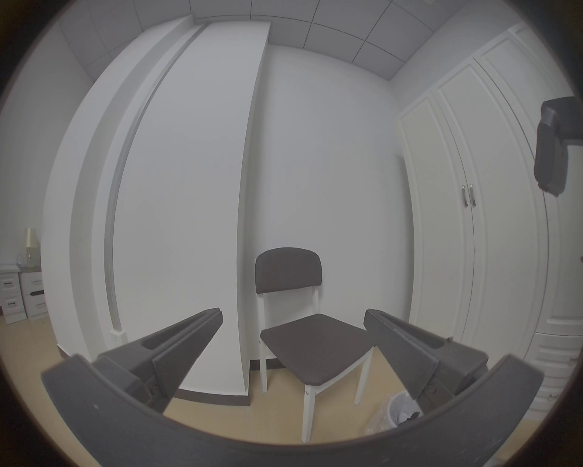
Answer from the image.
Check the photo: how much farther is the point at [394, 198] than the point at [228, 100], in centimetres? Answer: 50.4 cm
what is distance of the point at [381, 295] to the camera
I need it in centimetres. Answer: 103.7 cm
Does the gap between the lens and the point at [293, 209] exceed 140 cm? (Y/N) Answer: N
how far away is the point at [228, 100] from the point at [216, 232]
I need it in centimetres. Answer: 65.9 cm
